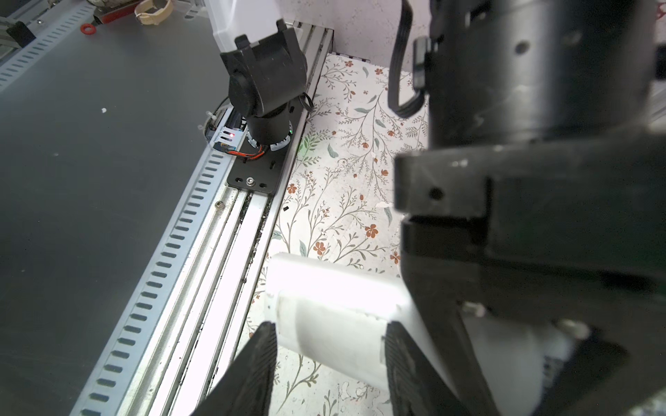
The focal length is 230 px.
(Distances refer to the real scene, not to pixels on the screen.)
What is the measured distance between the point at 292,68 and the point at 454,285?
270 millimetres

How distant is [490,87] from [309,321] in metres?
0.112

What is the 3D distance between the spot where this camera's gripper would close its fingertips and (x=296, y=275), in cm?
3.4

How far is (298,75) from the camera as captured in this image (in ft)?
0.892

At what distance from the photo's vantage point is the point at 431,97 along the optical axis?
0.084 m

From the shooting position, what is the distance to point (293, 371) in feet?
0.814

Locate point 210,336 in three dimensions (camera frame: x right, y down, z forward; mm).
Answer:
(-131, 138, 254)

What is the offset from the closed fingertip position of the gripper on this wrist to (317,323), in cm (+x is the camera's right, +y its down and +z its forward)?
(-0.5, 0.4, 1.7)

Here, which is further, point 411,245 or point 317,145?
point 317,145

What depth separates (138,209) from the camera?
0.994 ft

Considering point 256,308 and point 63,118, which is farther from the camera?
point 63,118

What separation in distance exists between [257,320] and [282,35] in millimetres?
294

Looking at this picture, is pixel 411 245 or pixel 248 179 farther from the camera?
pixel 248 179

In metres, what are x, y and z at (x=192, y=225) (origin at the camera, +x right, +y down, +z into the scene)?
(-0.179, 0.028, 0.302)

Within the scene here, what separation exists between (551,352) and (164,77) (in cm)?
55.2

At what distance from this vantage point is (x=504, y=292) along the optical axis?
6.0 centimetres

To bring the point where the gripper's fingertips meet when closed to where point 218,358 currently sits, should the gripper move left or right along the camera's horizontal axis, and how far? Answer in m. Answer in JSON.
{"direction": "left", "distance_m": 0.119}

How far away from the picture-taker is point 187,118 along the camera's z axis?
0.374 meters

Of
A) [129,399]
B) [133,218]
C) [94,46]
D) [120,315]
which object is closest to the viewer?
[129,399]

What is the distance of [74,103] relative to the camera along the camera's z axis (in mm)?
362

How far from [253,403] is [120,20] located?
67.7 centimetres

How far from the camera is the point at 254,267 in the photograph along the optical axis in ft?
0.950

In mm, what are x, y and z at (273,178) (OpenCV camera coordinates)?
(-83, -32, 335)

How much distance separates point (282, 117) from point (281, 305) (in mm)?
259

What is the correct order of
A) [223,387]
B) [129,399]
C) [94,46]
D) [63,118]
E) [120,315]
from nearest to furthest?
1. [223,387]
2. [129,399]
3. [120,315]
4. [63,118]
5. [94,46]

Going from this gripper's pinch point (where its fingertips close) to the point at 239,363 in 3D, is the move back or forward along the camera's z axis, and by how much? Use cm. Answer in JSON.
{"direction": "back", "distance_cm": 2.4}

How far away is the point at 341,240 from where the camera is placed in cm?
31.7
